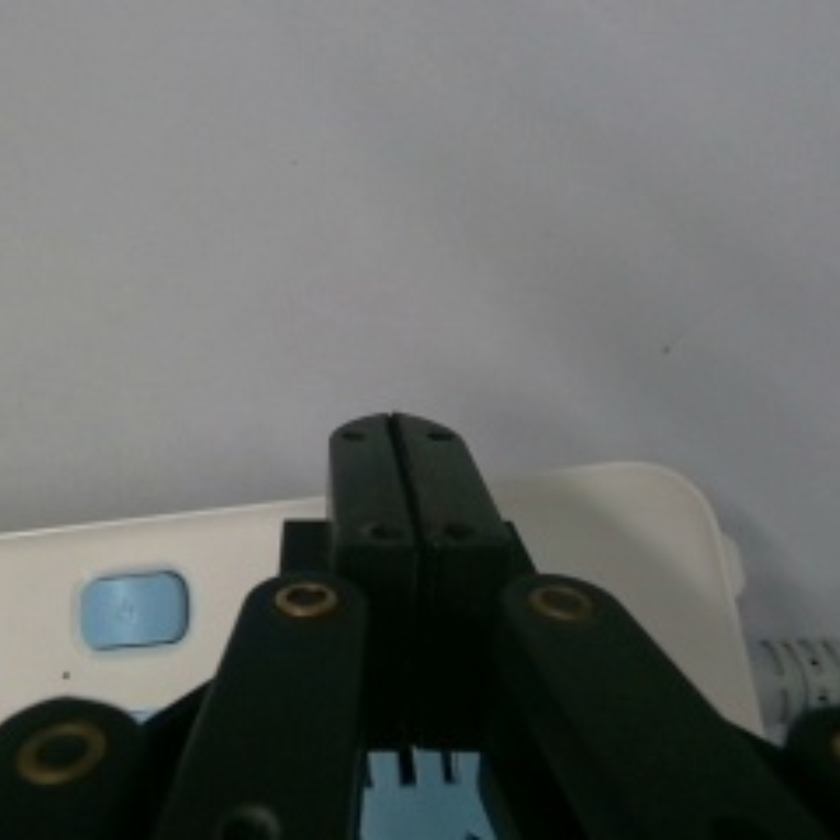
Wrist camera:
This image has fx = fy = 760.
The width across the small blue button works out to 1.1 cm.
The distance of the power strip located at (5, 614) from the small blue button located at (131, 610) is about 2.3 cm.
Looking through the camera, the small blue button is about 12.4 cm away.
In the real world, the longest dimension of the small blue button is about 1.8 cm.
